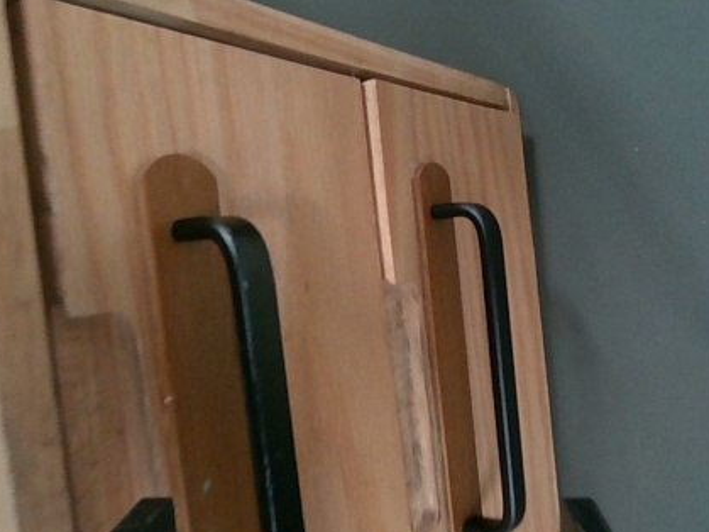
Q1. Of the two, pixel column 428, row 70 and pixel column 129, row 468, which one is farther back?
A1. pixel column 428, row 70

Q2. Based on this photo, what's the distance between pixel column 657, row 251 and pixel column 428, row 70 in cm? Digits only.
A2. 17.2

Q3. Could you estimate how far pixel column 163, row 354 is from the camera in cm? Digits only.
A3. 19.7

